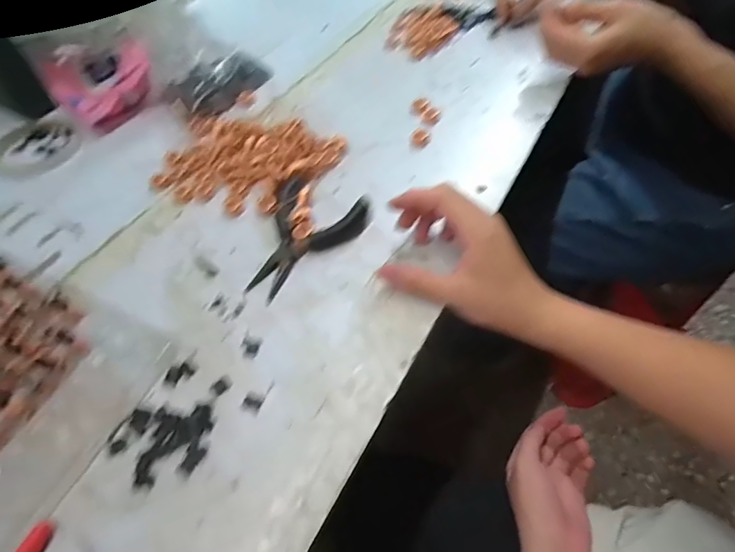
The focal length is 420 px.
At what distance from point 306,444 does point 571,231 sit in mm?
528

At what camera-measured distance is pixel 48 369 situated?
306mm

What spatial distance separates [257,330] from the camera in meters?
0.328

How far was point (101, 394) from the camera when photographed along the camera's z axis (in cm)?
30.2

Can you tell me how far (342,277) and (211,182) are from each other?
0.174 metres

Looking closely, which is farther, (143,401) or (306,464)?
(143,401)

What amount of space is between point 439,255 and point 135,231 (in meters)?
0.281

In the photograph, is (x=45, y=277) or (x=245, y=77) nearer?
(x=45, y=277)

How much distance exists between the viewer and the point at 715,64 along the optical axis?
0.416 metres

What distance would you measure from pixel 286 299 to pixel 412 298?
101mm

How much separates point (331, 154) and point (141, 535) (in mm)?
350

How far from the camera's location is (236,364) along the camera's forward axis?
1.026 ft

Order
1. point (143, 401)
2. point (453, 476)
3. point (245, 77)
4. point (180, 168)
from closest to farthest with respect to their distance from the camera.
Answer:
1. point (143, 401)
2. point (180, 168)
3. point (245, 77)
4. point (453, 476)

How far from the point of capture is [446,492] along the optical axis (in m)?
0.694

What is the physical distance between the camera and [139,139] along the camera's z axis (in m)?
0.479

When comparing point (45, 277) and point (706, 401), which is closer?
point (706, 401)

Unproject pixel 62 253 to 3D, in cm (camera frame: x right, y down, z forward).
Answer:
(-27.9, -2.1, 38.8)

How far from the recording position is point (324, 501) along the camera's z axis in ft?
0.845

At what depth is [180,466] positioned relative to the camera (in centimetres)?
27.1

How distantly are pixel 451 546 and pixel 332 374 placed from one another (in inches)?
20.07

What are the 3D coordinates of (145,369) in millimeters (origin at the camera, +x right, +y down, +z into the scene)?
(-162, 69, 308)

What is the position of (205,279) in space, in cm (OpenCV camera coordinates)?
(-13.8, 0.3, 36.2)

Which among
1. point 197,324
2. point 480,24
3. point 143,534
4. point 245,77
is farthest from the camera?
point 480,24
